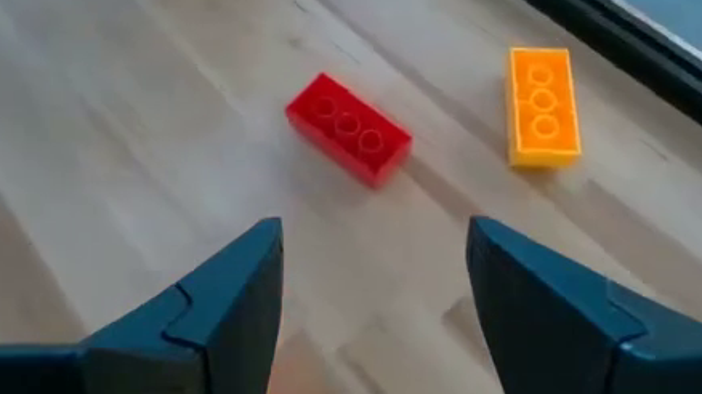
If the loose red block at (351, 127) were nudged slightly leftward in the image, would it get farther sideways from the orange block at (542, 106)? -> yes
If a tool sweeps the orange block at (542, 106) leftward in the camera image, does the orange block at (542, 106) get closer to the loose red block at (351, 127)? -> yes
